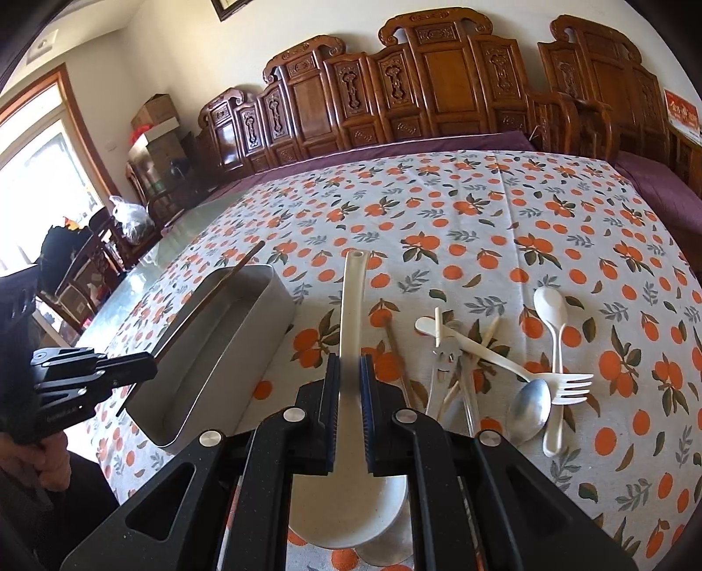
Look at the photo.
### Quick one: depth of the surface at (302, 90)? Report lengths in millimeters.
about 1114 mm

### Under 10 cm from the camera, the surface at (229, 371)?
nope

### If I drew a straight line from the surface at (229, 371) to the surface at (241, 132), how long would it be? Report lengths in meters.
about 1.755 m

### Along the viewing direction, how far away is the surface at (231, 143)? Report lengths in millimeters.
about 1491 mm

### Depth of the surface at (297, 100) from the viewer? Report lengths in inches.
about 45.6 in

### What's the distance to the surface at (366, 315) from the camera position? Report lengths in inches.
about 10.1 in

